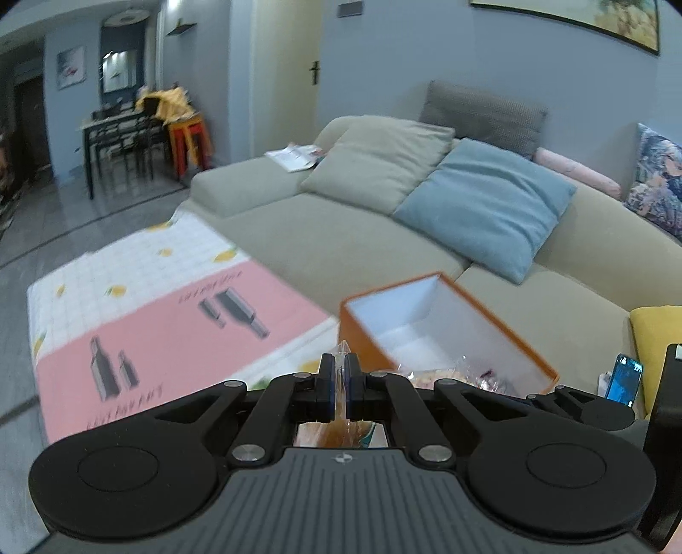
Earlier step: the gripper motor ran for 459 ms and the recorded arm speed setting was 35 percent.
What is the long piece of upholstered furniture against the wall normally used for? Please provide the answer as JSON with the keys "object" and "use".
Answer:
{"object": "sofa", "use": "sitting or reclining"}
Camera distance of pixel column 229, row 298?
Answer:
656 millimetres
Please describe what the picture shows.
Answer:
The picture shows a living room viewed from above a black gripper, with a cushioned beige sofa, a table under a pink and white cloth, an open orange and white box, and a dining area in the background.
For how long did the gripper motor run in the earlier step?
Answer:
459 ms
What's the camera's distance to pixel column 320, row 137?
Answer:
1431 millimetres
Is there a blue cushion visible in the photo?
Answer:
Yes, there is.
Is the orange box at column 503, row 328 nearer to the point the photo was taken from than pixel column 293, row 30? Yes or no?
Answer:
yes
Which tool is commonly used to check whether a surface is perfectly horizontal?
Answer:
A spirit level
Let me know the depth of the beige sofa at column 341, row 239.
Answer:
882 millimetres
